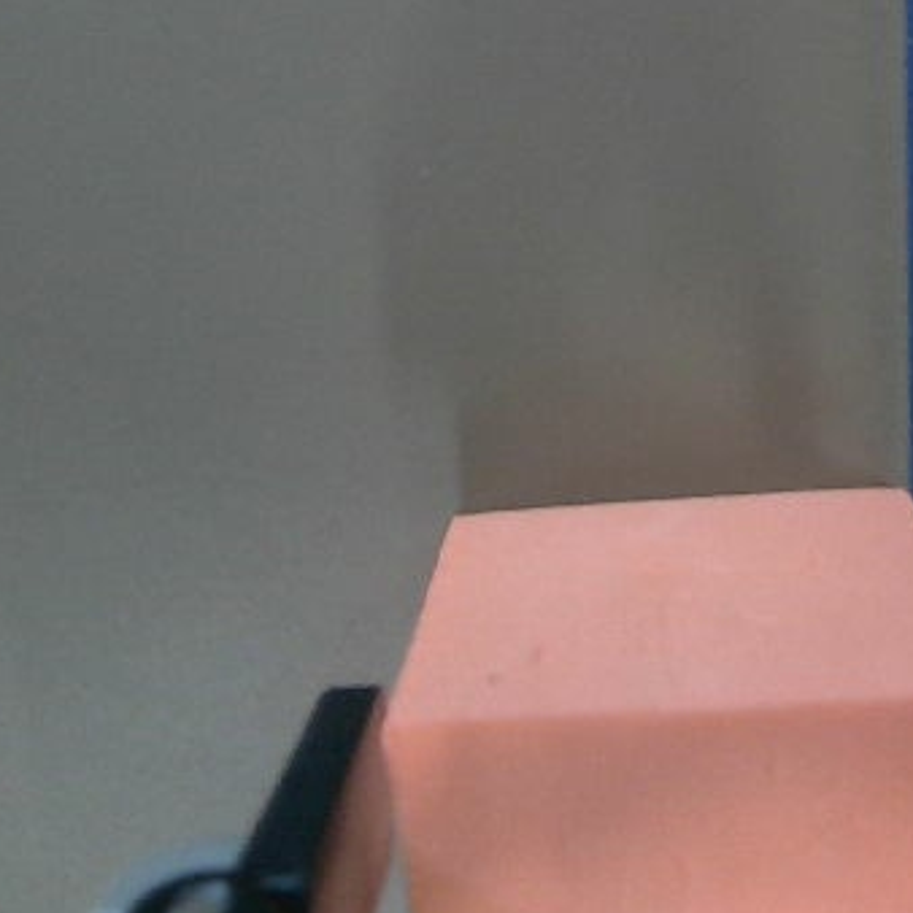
pointing at the orange block: required horizontal and vertical move
Report lengths in cm. Count left and up as positive.

-0.2, 2.2

From this vantage point, how far off is the orange block (cm)?

11.7

